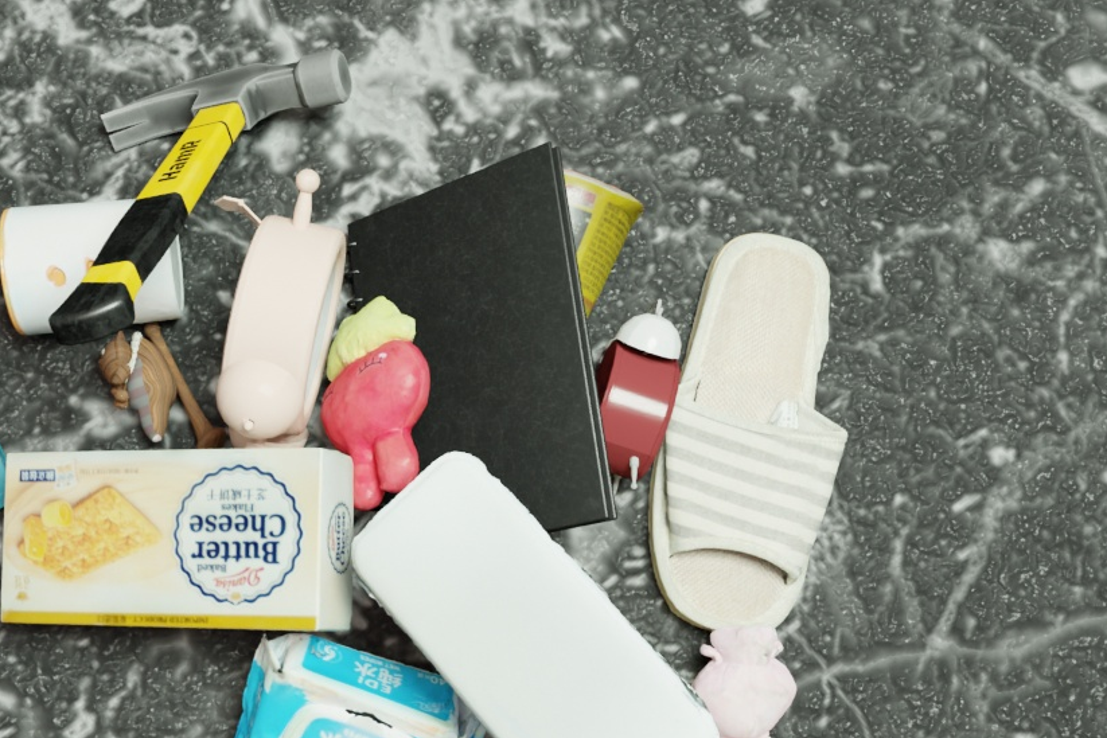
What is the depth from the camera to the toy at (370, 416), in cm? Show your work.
Edges: (387, 298), (363, 510)
Real size across the line of sight ≈ 13.2 cm
Size in pixels = √((387 − 363)² + (510 − 298)²) = 213 px
Focal length ≈ 1230 px
Depth = focal length × real size ÷ size in pixels = 1230 × 13.2 ÷ 213 = 76.2 cm
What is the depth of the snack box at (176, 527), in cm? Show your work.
Edges: (3, 534), (354, 534)
Real size across the line of sight ≈ 20.8 cm
Size in pixels = 354 − 3 = 351 px
Depth = focal length × real size ÷ size in pixels = 1230 × 20.8 ÷ 351 = 72.9 cm
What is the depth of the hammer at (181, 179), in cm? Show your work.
Edges: (337, 50), (57, 340)
Real size across the line of sight ≈ 24.0 cm
Size in pixels = √((337 − 57)² + (340 − 50)²) = 403 px
Depth = focal length × real size ÷ size in pixels = 1230 × 24.0 ÷ 403 = 73.3 cm
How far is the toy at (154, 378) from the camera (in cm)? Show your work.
Edges: (130, 332), (203, 448)
Real size across the line of sight ≈ 8.9 cm
Size in pixels = √((203 − 130)² + (448 − 332)²) = 137 px
Depth = focal length × real size ÷ size in pixels = 1230 × 8.9 ÷ 137 = 79.9 cm
